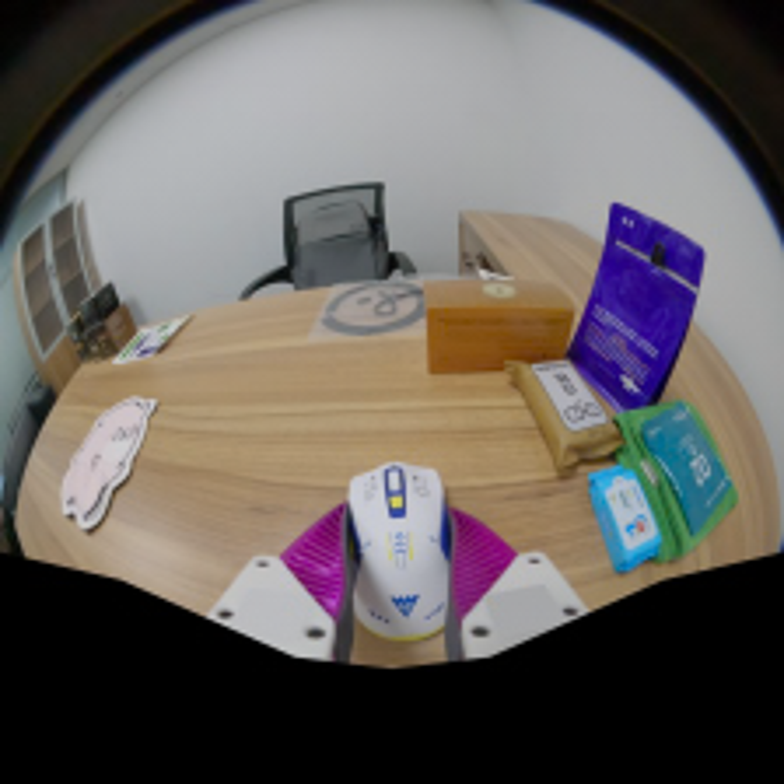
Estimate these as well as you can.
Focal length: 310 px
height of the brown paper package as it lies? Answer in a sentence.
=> Its top is 1.2 inches up.
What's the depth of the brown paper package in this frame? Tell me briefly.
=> Estimated at 7.7 inches.
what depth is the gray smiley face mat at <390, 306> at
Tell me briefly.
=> 17.1 inches from the camera.
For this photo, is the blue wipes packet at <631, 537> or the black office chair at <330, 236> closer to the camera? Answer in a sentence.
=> That's the blue wipes packet.
